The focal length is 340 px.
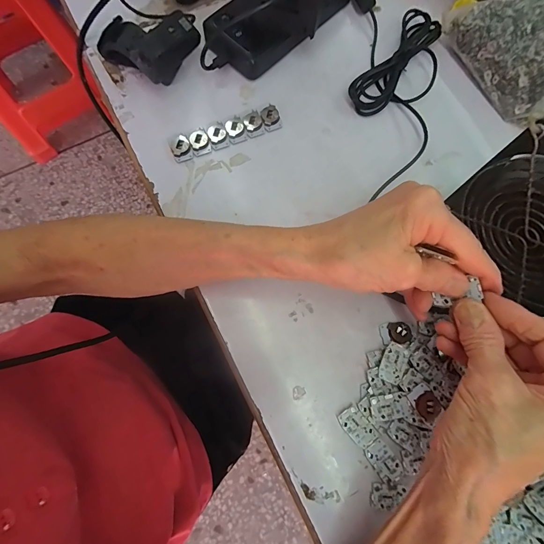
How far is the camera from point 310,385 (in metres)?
0.264

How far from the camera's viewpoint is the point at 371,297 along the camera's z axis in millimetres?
283

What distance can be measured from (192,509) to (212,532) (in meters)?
0.711

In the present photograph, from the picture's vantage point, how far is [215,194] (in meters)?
0.307

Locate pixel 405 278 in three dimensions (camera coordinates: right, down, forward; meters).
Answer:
(0.077, 0.004, 0.193)

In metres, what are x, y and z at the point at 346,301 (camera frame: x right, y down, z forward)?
(0.063, 0.025, 0.283)

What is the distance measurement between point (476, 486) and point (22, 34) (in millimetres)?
1694

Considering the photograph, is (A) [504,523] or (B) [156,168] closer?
(A) [504,523]

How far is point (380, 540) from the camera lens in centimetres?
20.5

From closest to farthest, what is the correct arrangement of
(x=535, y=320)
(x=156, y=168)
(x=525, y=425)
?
(x=525, y=425)
(x=535, y=320)
(x=156, y=168)

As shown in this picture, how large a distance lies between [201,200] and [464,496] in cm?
27.8

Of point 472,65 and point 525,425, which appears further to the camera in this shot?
point 472,65

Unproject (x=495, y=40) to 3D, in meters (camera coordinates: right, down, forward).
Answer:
(0.209, -0.216, 0.313)

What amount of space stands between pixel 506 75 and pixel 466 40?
0.053m

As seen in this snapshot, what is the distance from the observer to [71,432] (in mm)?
310

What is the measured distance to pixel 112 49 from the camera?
0.315 m

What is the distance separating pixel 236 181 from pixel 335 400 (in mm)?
207

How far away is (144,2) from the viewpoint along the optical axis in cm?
37.8

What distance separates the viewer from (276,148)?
316 mm

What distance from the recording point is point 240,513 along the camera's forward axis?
0.932m

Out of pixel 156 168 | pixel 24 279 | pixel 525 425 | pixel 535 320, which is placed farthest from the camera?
pixel 156 168

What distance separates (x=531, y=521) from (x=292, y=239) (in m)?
0.263

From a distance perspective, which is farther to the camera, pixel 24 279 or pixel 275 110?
pixel 275 110
